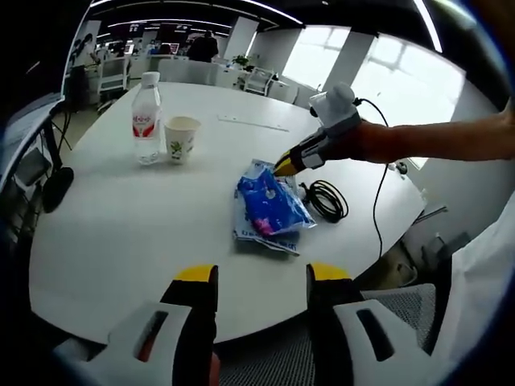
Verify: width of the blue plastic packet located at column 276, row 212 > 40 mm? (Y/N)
Y
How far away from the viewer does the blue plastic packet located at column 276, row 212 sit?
~26.3 cm
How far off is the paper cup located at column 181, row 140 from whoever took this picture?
~26.8 cm
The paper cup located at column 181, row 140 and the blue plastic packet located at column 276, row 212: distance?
~20.6 cm
